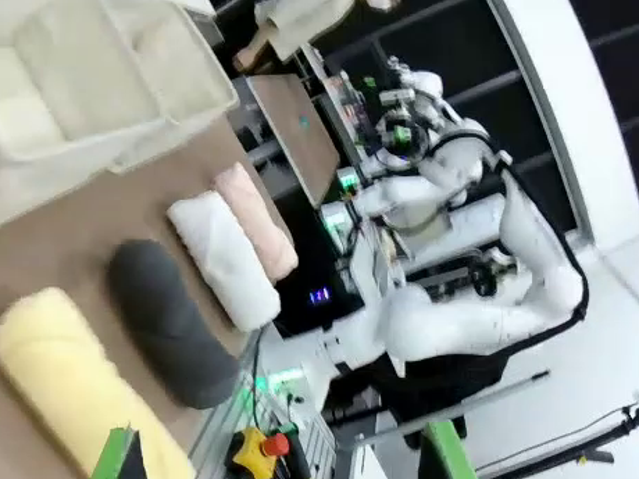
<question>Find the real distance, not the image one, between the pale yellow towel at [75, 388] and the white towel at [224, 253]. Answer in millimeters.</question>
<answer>~363 mm</answer>
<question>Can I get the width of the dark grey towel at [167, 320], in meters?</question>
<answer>~0.083 m</answer>
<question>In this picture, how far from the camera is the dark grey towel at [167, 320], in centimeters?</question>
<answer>~52.7 cm</answer>
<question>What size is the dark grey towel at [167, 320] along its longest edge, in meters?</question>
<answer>~0.210 m</answer>
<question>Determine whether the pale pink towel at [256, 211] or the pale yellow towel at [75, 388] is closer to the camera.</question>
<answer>the pale yellow towel</answer>
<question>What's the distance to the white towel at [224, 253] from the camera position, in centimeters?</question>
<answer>~70.1 cm</answer>
